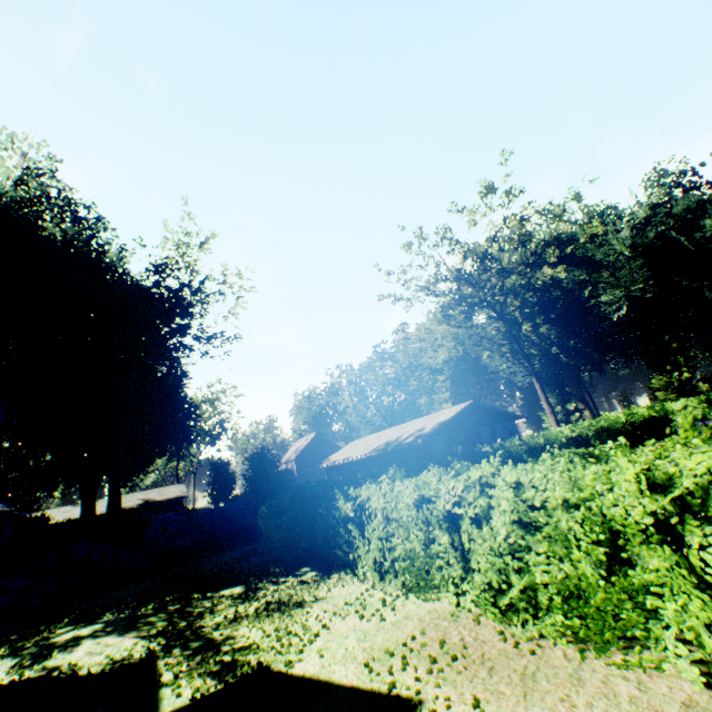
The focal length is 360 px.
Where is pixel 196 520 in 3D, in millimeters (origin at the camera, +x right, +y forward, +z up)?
(-9431, 21031, -9694)

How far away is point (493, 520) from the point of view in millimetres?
6027

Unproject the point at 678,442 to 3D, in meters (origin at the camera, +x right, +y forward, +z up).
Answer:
(4.50, 4.97, -1.20)

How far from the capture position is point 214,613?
9.07m

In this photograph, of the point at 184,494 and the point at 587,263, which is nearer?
the point at 184,494

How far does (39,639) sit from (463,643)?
12.5m

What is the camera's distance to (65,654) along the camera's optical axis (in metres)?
7.82

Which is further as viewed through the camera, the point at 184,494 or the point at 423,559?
the point at 184,494

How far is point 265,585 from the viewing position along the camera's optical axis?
1045cm

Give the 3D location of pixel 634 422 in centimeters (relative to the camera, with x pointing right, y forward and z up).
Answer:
(2105, 2689, -500)

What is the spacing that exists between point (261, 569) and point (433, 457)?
16.6 metres

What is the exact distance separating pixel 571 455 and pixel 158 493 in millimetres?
61414

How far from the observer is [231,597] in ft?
32.6

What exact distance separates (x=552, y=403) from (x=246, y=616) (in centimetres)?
6648

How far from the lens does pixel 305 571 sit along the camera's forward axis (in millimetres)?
11336

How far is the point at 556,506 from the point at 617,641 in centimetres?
178

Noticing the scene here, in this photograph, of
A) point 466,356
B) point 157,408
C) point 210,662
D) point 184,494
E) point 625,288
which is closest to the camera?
point 210,662

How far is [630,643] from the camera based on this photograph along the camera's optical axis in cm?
459

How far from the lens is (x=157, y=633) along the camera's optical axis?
835 centimetres

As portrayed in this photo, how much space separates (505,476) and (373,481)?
675 cm

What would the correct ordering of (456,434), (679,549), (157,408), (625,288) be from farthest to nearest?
(625,288), (157,408), (456,434), (679,549)

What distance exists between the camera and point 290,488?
26578 mm

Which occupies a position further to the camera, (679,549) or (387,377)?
(387,377)
